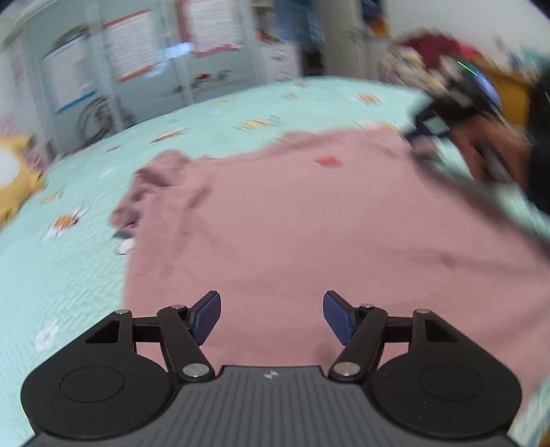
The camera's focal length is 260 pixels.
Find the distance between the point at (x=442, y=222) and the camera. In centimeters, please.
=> Around 24.4 cm.
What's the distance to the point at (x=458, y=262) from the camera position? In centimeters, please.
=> Roughly 19.6 cm.
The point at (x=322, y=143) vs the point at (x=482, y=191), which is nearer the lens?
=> Should be the point at (x=482, y=191).
